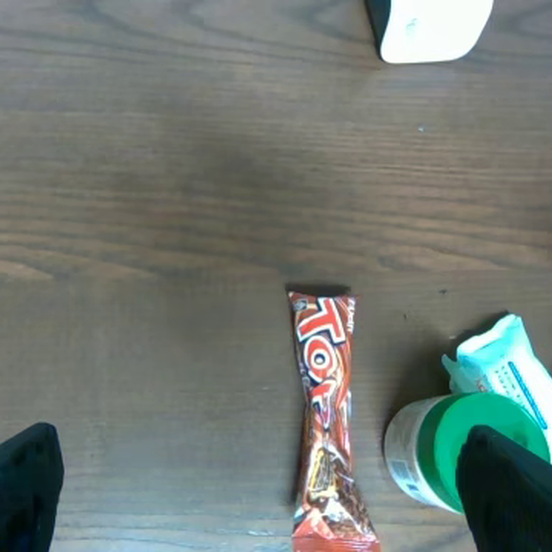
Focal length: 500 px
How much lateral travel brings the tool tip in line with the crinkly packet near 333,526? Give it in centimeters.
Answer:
right 4.5 centimeters
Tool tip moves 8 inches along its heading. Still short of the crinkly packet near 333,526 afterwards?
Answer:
no
